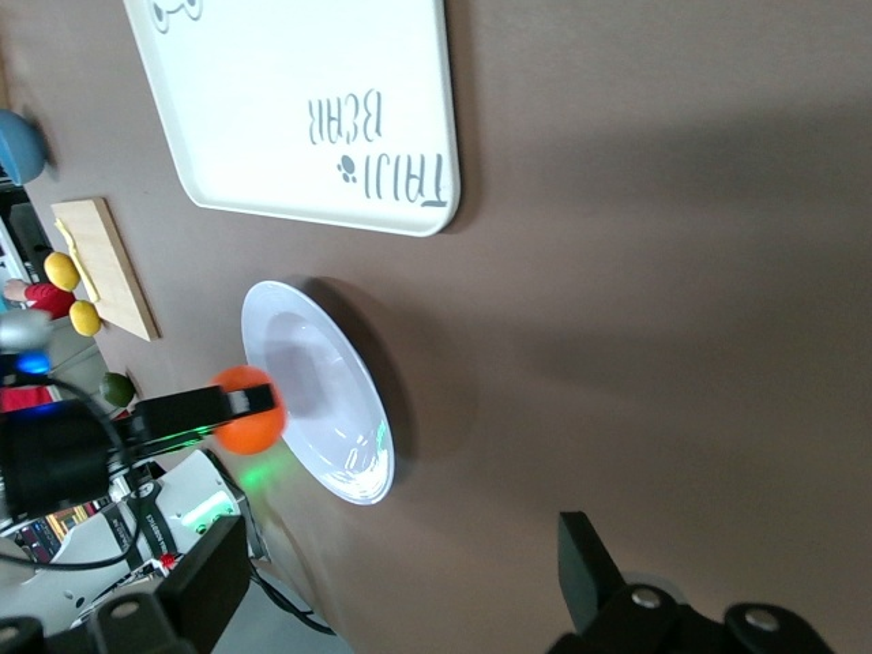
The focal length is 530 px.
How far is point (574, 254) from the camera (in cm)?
26.7
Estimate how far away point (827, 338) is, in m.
0.20
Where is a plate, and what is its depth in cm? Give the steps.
Location: (337, 432)
Edge pixels: (269, 281), (370, 503)
Apparent span = sqrt((370 - 269)^2 + (503 - 281)^2) = 244 px
True span ≈ 21.3 cm
Depth = focal length * true span / apparent span = 530 * 21.3 / 244 = 46.3 cm
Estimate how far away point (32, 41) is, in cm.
75.3
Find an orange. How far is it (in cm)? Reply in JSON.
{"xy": [255, 432], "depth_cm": 48.0}
